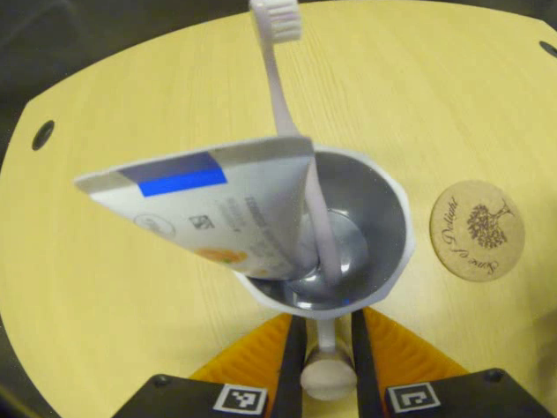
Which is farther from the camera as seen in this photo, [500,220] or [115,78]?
[115,78]

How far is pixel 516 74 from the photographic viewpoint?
0.752ft

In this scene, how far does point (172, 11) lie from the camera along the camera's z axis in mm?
325

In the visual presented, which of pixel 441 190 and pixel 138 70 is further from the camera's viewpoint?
pixel 138 70

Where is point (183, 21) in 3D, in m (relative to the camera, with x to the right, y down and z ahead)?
(-0.177, -0.345, 0.347)

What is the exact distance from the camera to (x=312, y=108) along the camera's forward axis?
0.255 metres

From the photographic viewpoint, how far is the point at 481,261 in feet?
0.595

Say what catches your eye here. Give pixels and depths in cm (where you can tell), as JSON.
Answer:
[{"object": "white cup", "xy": [385, 208]}, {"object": "toothpaste tube", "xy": [206, 205]}, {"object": "round cork coaster", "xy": [477, 230], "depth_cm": 19.0}, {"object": "wooden desktop", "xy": [110, 309], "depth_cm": 22.1}, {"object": "pale toothbrush", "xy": [282, 117]}]

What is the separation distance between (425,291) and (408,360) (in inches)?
4.76

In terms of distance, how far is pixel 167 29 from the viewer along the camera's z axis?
0.357 meters

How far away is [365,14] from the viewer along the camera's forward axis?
0.989 feet

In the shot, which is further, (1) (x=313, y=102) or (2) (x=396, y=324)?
(1) (x=313, y=102)

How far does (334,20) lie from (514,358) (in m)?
0.509

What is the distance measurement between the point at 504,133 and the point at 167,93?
1.280 feet

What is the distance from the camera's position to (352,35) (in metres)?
0.286

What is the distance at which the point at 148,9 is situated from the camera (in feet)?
1.013

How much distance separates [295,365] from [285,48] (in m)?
0.356

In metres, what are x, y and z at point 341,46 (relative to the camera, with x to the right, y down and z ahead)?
(0.070, -0.226, 0.281)
